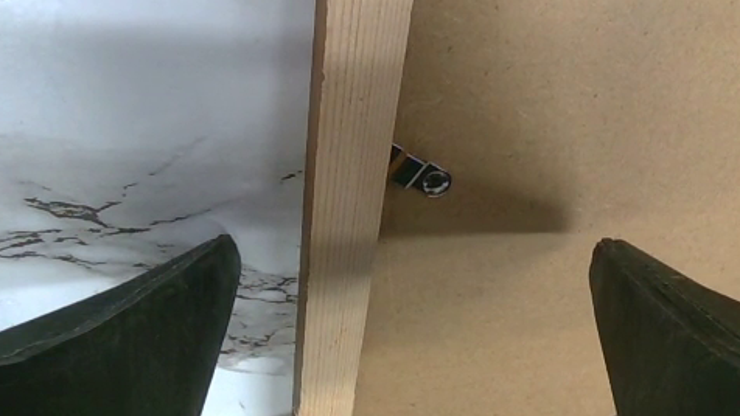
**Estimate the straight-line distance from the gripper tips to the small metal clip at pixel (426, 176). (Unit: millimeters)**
Something like 20 millimeters.

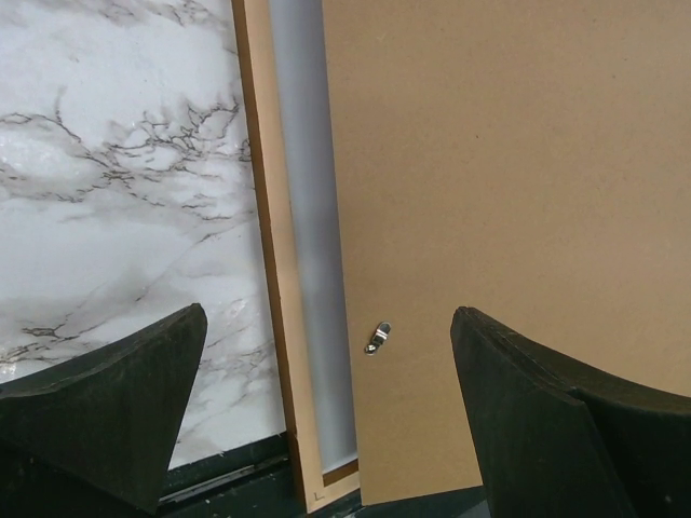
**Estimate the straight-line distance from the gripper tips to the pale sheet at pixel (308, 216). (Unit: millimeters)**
Something like 157 millimeters.

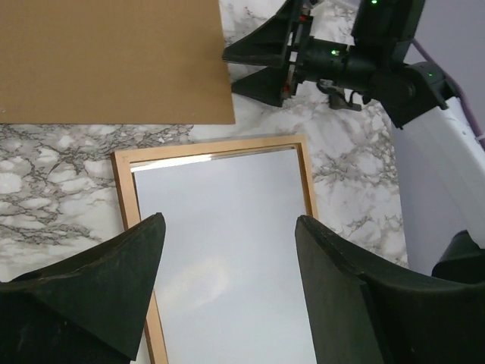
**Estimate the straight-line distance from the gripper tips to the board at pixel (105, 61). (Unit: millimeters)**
Something like 313 millimeters.

